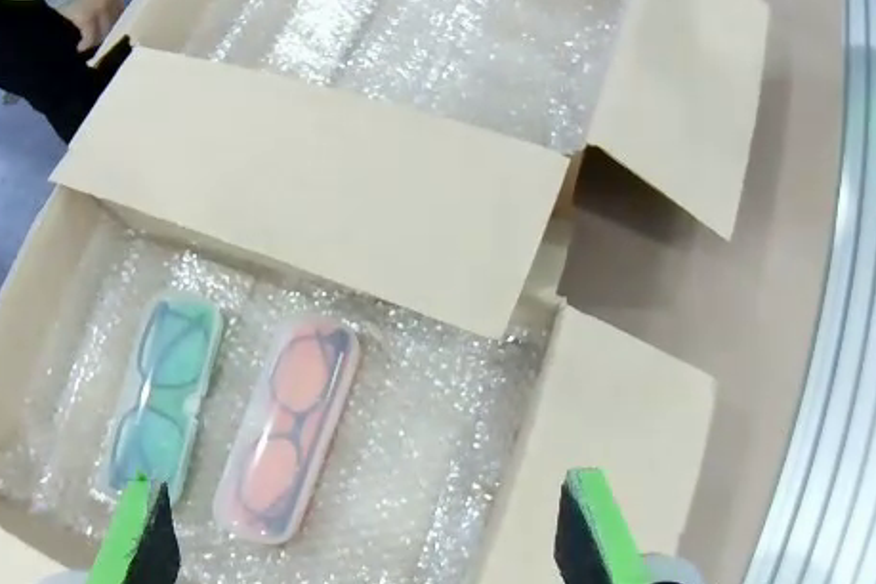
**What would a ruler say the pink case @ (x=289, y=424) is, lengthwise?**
6.7 inches

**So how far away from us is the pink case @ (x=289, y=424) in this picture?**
19.3 inches

